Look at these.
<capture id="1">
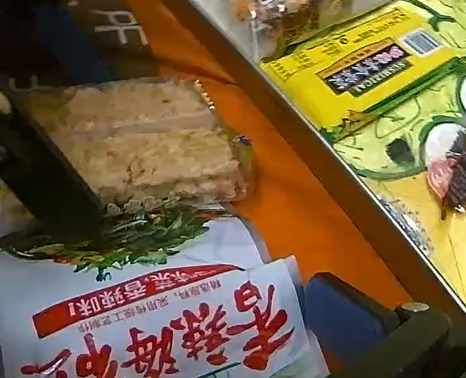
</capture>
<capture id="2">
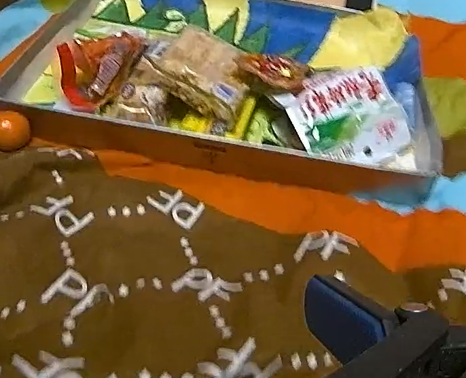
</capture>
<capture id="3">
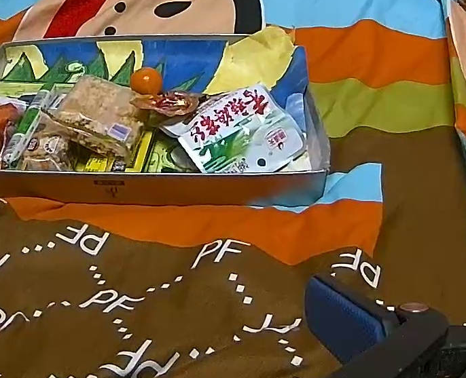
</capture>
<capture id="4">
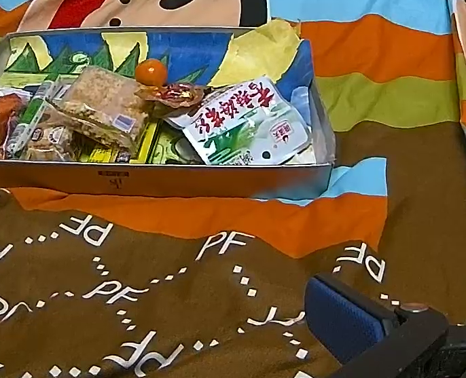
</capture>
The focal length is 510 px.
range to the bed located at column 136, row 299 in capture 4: 11.0 inches
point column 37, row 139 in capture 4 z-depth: 15.4 inches
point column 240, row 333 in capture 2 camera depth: 8.9 inches
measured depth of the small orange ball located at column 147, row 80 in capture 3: 19.7 inches
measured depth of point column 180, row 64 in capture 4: 21.5 inches
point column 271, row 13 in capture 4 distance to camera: 23.0 inches
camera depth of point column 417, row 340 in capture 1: 3.3 inches
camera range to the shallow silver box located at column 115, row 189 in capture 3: 14.8 inches
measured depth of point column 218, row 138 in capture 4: 16.0 inches
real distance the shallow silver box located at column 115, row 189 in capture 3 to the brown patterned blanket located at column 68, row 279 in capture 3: 3.6 inches
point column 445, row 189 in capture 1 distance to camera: 8.4 inches
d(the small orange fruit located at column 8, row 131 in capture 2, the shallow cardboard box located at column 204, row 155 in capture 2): 5.6 inches
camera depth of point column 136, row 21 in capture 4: 22.9 inches
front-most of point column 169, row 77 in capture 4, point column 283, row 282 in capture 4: point column 283, row 282 in capture 4
